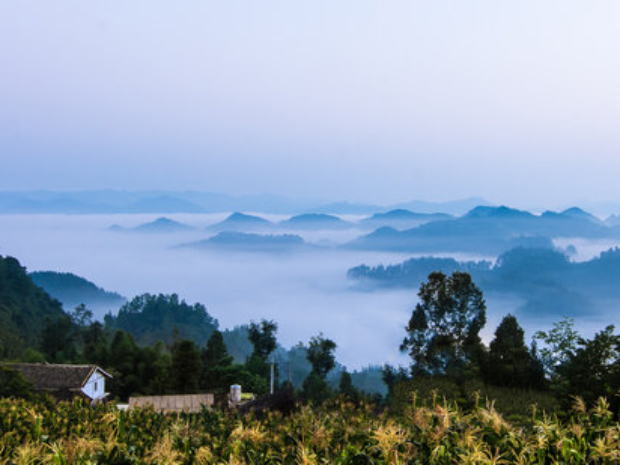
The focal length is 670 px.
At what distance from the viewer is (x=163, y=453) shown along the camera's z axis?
3.68 metres

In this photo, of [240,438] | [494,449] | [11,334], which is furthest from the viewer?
[11,334]

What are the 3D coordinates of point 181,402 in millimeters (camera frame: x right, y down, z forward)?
(-4808, 6493, 26301)

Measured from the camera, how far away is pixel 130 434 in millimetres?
5056

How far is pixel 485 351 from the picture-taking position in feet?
84.0

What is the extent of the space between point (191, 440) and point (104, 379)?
30.3 m

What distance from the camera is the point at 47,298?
74.8m

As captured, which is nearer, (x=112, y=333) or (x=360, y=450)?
(x=360, y=450)

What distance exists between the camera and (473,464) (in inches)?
125

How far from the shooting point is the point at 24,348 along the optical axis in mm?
51771

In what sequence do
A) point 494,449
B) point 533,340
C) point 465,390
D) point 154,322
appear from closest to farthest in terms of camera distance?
point 494,449 → point 465,390 → point 533,340 → point 154,322

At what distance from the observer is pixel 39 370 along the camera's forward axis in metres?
31.1

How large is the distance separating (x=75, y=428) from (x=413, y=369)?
27565 millimetres

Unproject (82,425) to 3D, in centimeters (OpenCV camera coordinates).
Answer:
(-182, 156, 568)

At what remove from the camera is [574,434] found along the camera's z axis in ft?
12.7

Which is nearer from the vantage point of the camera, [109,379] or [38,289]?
[109,379]

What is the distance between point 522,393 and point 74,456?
66.4ft

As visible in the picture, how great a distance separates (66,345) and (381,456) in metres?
48.7

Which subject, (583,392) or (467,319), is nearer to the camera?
(583,392)

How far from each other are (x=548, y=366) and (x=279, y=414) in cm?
2126

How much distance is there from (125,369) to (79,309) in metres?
35.7

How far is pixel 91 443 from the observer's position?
3980mm

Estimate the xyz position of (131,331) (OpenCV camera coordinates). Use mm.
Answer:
(-20170, 11425, 79897)
